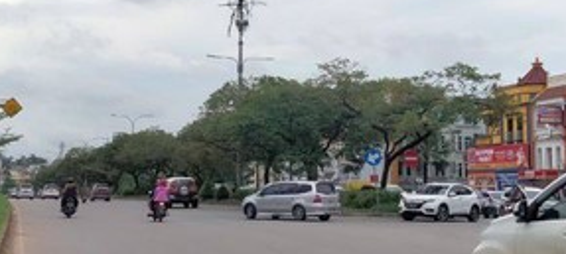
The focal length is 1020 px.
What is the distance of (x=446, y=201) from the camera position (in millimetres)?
40027

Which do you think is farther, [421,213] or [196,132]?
[196,132]

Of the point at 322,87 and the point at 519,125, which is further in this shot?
the point at 519,125

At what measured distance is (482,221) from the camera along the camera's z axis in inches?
1606

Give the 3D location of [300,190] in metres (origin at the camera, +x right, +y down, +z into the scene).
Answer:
(0.67, 2.38, 39.03)

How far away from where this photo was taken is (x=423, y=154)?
56.6 meters

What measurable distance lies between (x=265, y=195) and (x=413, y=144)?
45.1 ft

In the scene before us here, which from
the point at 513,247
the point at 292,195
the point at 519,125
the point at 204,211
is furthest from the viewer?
the point at 519,125

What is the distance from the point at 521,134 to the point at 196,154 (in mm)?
23869

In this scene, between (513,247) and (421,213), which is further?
(421,213)

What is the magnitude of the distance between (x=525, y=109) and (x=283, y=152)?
24.4 metres

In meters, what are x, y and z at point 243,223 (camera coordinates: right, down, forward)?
(-1.31, 3.19, 34.13)

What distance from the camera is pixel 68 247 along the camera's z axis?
21.1 metres

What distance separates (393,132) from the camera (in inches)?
2060

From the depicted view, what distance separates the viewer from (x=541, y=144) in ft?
228

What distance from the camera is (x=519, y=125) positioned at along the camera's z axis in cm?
7333

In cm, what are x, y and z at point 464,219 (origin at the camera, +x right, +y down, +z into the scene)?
(750, 381, 4270)

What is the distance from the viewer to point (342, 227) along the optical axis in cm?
3160

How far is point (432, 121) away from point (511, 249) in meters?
40.5

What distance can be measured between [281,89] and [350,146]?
4909mm

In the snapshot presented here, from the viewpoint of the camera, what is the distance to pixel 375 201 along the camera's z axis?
1821 inches

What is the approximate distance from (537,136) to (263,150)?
2291 centimetres

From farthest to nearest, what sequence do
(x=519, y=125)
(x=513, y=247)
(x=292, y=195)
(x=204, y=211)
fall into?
(x=519, y=125), (x=204, y=211), (x=292, y=195), (x=513, y=247)
